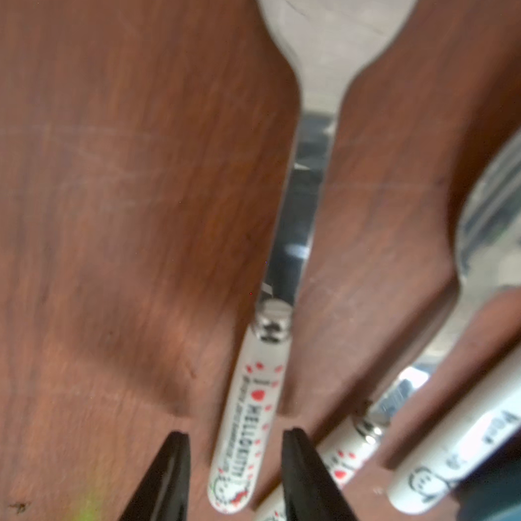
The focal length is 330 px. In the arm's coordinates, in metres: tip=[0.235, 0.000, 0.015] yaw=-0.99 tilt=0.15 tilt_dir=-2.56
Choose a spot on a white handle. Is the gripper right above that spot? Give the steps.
White handle: at (241, 434)
Going straight down, the gripper lands at: (242, 432)
Error right in the picture ≈ -0.001 m
Error up in the picture ≈ 0.006 m
Picture right, in the arm's axes = (cos(yaw), sin(yaw)) = (cos(-0.99), sin(-0.99)) = (0.549, -0.836)
Picture up, in the arm's axes = (-sin(yaw), cos(yaw)) = (0.836, 0.549)
Move = error right × picture right + error up × picture up = -0.001 × (0.549, -0.836) + 0.006 × (0.836, 0.549) = (0.004, 0.004) m
Goal = tip + move = (0.235, 0.000) + (0.004, 0.004) = (0.239, 0.004) m
Distance to move = √(0.004² + 0.004²) = 0.006 m
Lined up (within 0.02 m)? 0.006 < 0.02, so yes
